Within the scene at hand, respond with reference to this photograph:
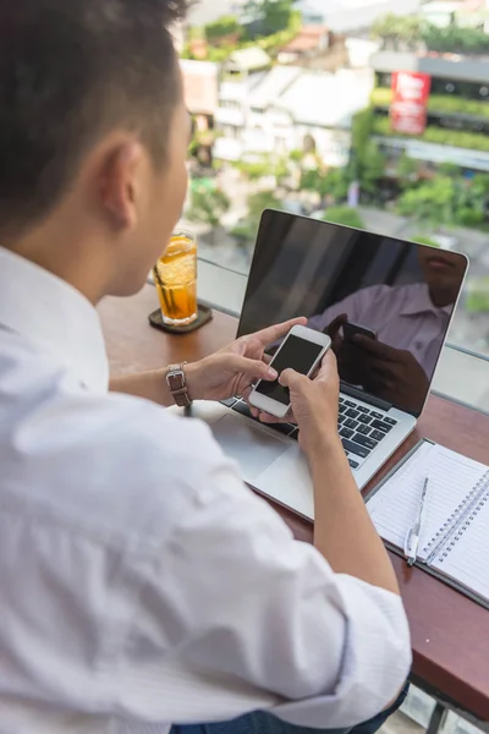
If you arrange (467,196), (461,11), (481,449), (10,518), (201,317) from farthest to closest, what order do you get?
(467,196) → (461,11) → (201,317) → (481,449) → (10,518)

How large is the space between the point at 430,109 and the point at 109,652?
6.65 ft

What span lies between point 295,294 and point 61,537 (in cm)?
58

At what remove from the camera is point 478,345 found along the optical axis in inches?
40.7

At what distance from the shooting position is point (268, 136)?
89.0 inches

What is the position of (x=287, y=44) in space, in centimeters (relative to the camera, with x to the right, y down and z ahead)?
(13, -97, 181)

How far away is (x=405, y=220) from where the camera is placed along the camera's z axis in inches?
82.3

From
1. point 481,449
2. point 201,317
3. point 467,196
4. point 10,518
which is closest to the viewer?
point 10,518

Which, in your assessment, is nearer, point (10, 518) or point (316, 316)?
point (10, 518)

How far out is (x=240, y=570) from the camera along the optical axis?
1.18 feet

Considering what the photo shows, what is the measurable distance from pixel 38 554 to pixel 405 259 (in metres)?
0.57

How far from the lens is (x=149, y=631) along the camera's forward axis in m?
0.35

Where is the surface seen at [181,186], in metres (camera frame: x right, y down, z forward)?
(-0.05, -0.14, 0.47)

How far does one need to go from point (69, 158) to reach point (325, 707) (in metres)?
0.41

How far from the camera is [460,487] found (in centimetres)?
66

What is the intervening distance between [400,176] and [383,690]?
220cm

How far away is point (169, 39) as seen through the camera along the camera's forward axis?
0.42m

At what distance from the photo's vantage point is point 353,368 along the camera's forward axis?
2.64 ft

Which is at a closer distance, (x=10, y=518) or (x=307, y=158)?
(x=10, y=518)

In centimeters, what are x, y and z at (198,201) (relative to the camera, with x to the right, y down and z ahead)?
(-14, -50, 181)

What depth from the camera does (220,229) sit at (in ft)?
5.57

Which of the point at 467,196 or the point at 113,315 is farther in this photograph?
the point at 467,196

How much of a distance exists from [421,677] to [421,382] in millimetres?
356
